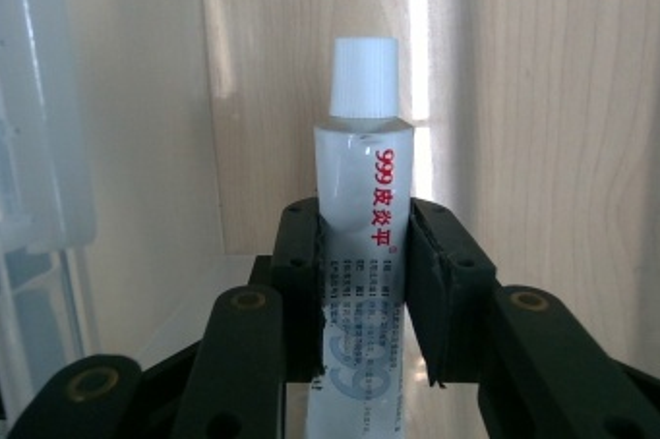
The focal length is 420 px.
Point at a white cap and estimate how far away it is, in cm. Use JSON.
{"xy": [364, 57], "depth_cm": 9.0}
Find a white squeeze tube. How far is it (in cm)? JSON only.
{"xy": [362, 138], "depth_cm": 8.8}
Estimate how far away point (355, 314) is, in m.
0.099
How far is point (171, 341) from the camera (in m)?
0.170
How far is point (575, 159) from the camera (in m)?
0.157
